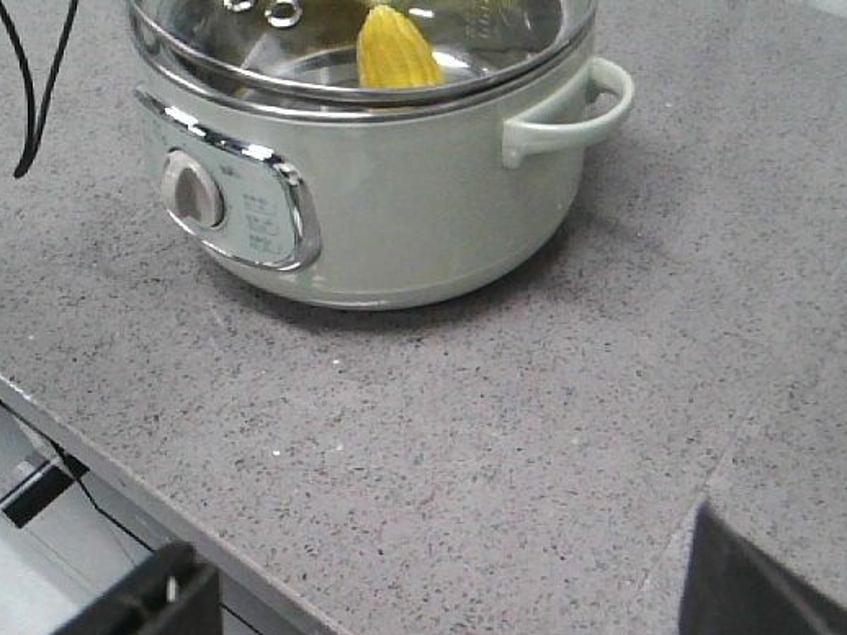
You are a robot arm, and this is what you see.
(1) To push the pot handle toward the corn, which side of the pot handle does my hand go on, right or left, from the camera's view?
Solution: right
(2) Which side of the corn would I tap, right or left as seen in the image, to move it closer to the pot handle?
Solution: left
